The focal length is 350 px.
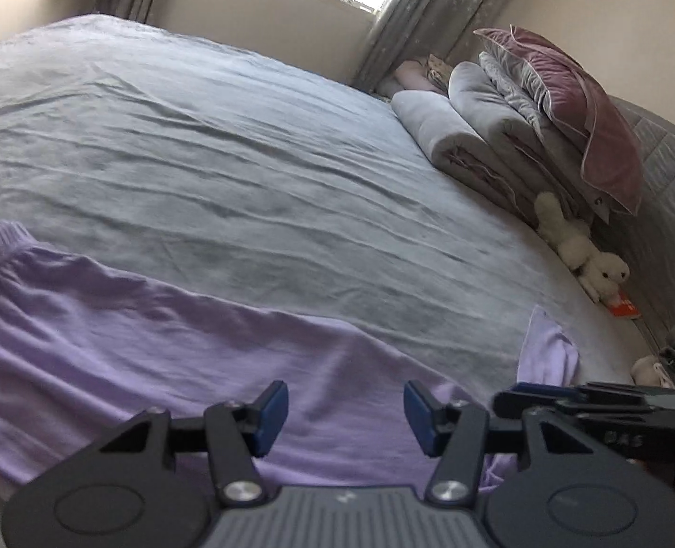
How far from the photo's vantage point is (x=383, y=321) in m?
0.28

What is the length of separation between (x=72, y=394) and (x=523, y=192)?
966mm

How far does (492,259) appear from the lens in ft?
1.67

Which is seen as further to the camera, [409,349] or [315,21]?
[315,21]

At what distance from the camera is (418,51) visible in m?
2.03

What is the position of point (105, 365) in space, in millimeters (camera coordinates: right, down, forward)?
(-115, 42, 144)

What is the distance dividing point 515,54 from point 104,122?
1.01m

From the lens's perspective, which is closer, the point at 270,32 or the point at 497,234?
the point at 497,234

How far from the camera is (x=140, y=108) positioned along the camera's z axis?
0.40m

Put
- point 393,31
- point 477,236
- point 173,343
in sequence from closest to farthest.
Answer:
point 173,343 → point 477,236 → point 393,31

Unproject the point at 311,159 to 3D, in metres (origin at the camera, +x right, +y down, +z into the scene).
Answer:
(-0.036, -0.161, 0.480)

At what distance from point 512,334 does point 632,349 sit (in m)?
0.52

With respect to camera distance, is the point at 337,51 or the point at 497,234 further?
the point at 337,51

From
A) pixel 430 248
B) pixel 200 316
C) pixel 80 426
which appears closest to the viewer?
pixel 80 426

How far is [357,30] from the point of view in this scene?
1.96m

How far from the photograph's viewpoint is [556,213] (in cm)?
73.6

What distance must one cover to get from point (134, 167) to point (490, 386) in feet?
1.26

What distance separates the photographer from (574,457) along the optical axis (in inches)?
2.29

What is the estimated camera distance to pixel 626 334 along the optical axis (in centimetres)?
61.6

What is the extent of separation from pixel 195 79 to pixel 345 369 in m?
0.67

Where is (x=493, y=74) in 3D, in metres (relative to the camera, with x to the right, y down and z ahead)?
(0.499, -0.664, 0.943)

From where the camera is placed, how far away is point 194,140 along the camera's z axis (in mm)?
377

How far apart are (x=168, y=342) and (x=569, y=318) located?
0.59m
